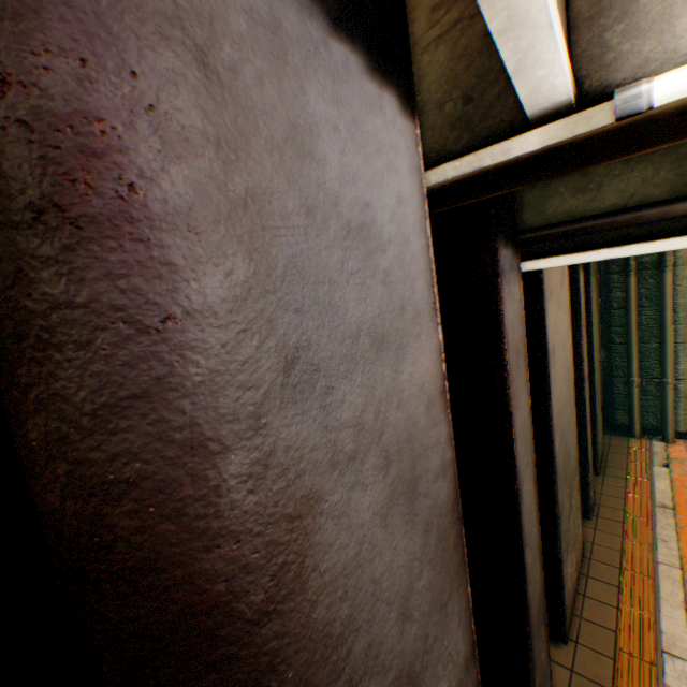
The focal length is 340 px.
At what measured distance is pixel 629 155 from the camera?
5.16ft

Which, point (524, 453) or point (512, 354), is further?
point (524, 453)

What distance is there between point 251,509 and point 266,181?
31.0 inches

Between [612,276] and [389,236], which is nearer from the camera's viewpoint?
[389,236]

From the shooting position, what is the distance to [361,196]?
44.6 inches

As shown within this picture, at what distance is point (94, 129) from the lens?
622 millimetres

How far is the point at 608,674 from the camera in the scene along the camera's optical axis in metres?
3.48

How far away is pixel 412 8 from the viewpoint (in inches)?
63.2

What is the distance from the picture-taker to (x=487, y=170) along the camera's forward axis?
147 centimetres

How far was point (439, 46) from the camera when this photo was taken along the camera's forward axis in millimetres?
1567

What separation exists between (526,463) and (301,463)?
2.37m

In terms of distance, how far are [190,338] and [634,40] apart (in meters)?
1.73

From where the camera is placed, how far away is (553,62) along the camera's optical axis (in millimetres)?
1058

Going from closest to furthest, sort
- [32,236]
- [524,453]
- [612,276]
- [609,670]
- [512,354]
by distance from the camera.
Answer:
1. [32,236]
2. [512,354]
3. [524,453]
4. [609,670]
5. [612,276]

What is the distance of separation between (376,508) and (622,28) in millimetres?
1856

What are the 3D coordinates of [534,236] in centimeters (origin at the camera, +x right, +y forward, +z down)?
(134, 241, -75)

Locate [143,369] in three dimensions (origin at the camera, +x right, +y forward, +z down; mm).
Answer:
(-398, 683, 52)

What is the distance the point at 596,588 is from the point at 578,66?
5.71m

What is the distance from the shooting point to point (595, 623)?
157 inches

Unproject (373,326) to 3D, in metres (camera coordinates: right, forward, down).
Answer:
(0.10, 1.17, -0.06)

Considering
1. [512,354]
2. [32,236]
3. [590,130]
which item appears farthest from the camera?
[512,354]

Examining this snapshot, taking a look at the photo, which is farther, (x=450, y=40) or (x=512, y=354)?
(x=512, y=354)

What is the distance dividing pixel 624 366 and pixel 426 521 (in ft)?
29.0
